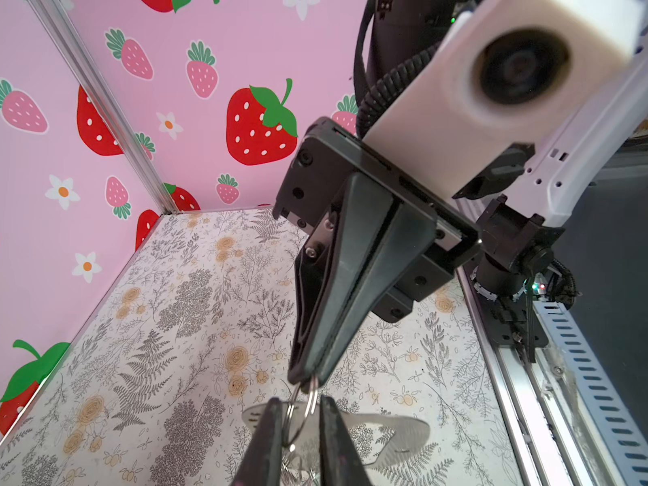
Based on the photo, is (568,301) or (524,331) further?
(568,301)

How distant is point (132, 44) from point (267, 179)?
0.367 meters

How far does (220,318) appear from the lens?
0.484 m

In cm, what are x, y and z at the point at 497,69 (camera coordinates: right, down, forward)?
(4.9, -4.5, 8.3)

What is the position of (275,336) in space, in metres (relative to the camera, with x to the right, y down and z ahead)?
(-0.085, 0.149, 0.449)

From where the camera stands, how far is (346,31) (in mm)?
505

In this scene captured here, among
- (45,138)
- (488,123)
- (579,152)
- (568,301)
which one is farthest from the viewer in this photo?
(45,138)

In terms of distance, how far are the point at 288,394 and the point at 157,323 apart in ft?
0.969

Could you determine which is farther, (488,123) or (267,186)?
(267,186)

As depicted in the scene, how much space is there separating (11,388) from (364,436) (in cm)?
58.0

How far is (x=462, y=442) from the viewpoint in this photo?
1.082 ft

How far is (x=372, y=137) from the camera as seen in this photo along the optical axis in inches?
5.48

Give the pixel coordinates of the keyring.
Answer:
[392, 431]

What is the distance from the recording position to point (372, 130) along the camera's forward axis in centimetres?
13.8

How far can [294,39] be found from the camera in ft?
1.694

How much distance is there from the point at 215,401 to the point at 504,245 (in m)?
0.452

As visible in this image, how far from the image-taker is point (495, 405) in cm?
35.4

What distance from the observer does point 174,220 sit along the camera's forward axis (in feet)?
2.345
